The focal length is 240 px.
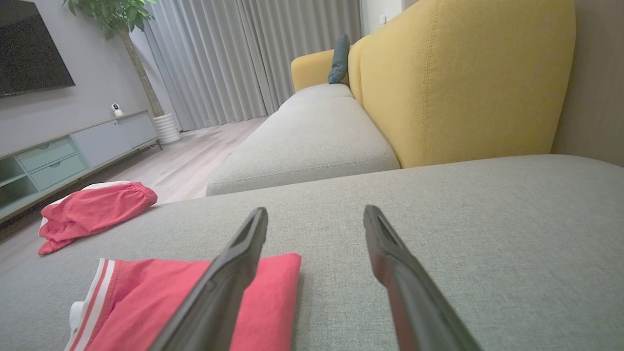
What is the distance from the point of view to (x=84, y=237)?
44.1 centimetres

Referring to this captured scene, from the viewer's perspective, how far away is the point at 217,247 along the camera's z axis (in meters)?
0.313

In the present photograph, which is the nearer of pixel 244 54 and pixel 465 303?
pixel 465 303

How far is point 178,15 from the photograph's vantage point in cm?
320.2

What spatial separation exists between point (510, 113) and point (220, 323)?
62.4cm

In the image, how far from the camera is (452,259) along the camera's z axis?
0.229 metres

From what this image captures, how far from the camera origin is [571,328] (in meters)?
0.159

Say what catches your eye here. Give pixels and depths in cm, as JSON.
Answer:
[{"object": "low cabinet", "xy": [72, 150], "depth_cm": 194.2}]

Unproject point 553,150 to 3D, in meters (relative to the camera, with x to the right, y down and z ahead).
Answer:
(0.539, -0.100, 0.516)

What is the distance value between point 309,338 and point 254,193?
12.58 inches

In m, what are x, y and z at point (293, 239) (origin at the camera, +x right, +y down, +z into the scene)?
(-0.024, 0.055, 0.296)

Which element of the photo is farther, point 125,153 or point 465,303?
point 125,153

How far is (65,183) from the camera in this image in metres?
1.866

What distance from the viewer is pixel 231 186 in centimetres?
66.3

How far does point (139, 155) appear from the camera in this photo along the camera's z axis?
292.2 centimetres

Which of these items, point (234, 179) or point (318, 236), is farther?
point (234, 179)

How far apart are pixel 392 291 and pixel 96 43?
3908mm

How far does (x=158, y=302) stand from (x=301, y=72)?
2.867 m
